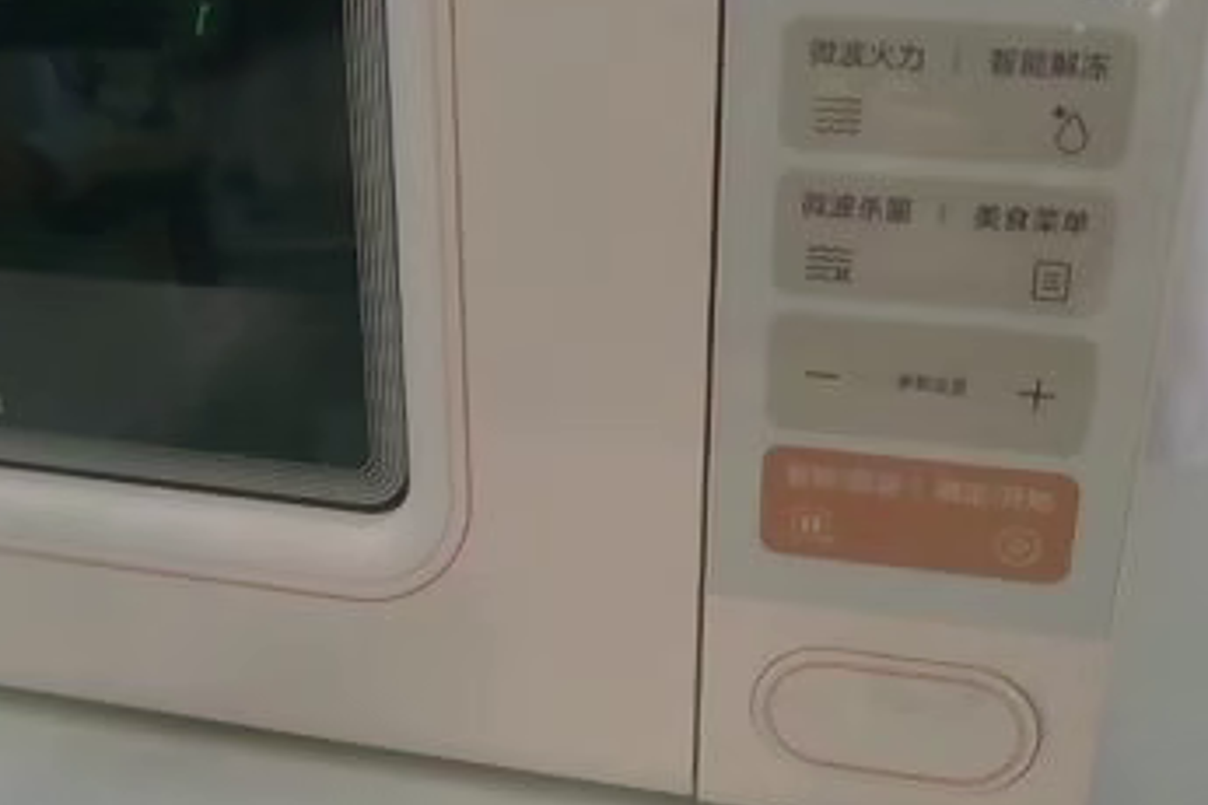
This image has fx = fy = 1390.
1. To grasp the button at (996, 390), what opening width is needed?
2.2 cm
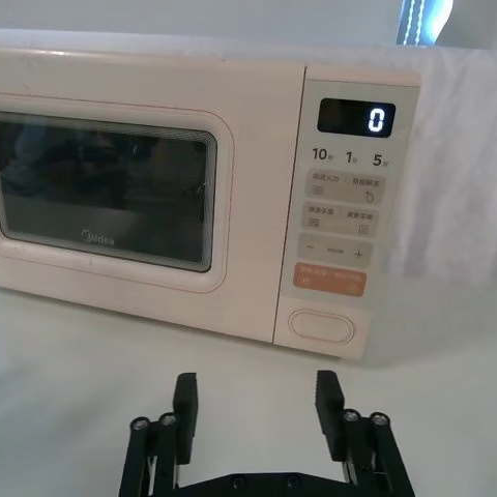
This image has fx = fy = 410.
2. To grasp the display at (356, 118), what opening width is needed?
2.3 cm
